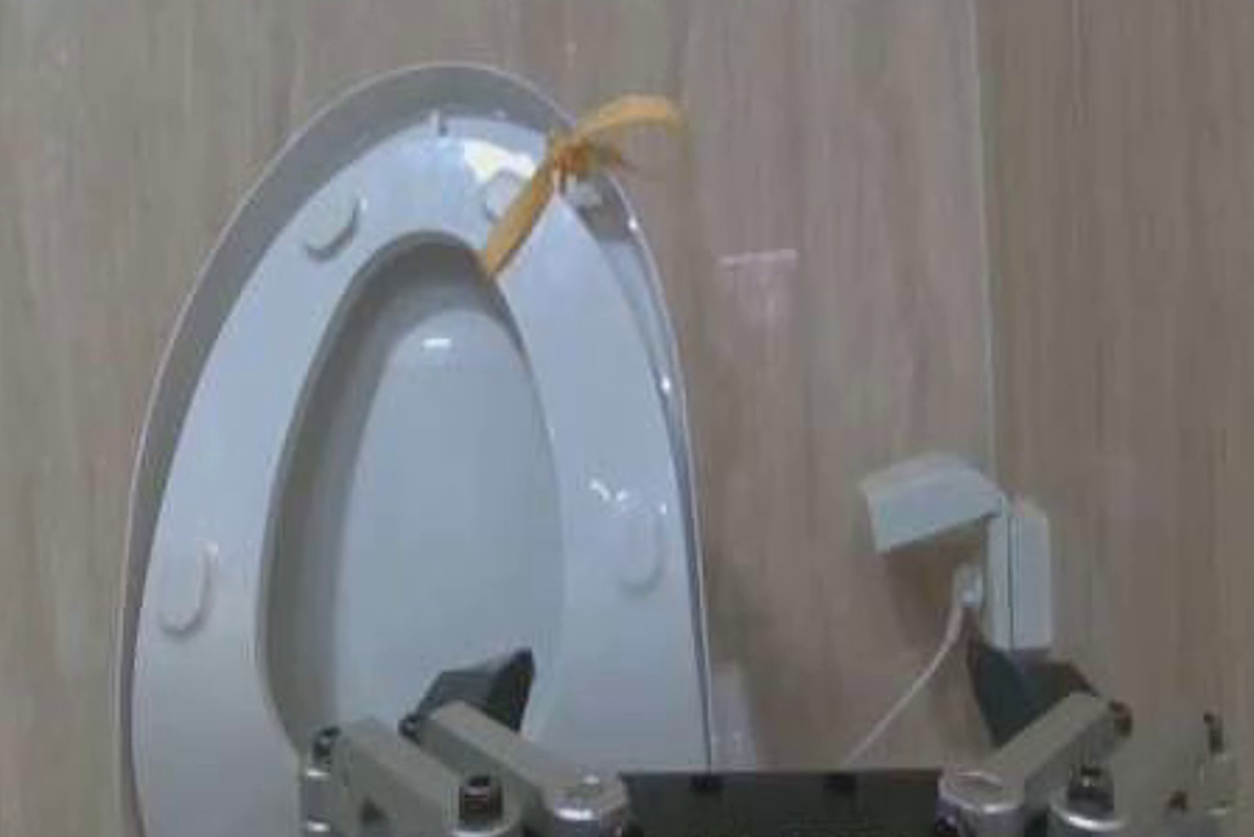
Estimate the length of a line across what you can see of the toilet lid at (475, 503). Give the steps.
Real size ≈ 37.9 cm
Edges: (130, 532), (690, 485)
Size in the image = √((690 - 130)² + (532 - 485)²) = 562 px
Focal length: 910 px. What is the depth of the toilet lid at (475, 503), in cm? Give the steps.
Depth = focal length · real size / size in the image = 910 · 37.9 / 562 = 61.4 cm
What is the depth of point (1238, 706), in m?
0.526
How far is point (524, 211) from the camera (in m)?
0.650
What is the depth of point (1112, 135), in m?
0.658
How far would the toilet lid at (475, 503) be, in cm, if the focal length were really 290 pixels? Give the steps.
Depth = focal length · real size / size in the image = 290 · 37.9 / 562 = 19.6 cm
